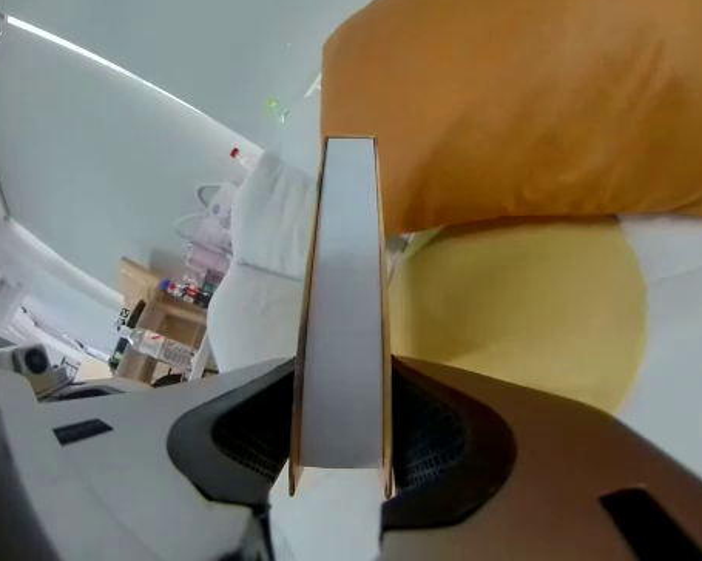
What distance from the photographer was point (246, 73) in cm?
51.8

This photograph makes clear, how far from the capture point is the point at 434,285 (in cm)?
26.0

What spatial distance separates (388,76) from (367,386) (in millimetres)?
256

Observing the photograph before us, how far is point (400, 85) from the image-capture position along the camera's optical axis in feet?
0.546

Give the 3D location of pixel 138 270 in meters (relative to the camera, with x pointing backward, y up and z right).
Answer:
(-0.983, 0.013, -1.116)

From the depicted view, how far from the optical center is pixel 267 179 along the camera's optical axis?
0.404 m

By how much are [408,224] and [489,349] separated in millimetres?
144

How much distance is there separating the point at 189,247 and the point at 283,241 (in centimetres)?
77.5

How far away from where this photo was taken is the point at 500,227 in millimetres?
203

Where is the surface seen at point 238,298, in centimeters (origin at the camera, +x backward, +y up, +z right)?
(-39.8, -3.5, -20.1)

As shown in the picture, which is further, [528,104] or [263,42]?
[263,42]

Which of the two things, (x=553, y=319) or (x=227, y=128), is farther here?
(x=227, y=128)

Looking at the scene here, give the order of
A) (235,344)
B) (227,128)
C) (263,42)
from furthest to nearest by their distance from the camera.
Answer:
1. (227,128)
2. (263,42)
3. (235,344)

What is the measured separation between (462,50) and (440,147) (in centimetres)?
8.1

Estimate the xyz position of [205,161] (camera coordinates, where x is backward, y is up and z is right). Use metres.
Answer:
(-0.799, 0.480, -0.612)

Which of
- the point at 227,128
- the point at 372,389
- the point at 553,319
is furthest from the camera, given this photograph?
the point at 227,128

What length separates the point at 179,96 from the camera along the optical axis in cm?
54.2

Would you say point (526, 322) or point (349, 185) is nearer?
point (349, 185)

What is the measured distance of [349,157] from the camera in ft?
0.362

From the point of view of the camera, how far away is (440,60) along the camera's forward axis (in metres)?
0.129

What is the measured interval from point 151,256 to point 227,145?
0.920m

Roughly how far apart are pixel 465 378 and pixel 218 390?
0.090 m

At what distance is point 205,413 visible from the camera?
0.201 ft
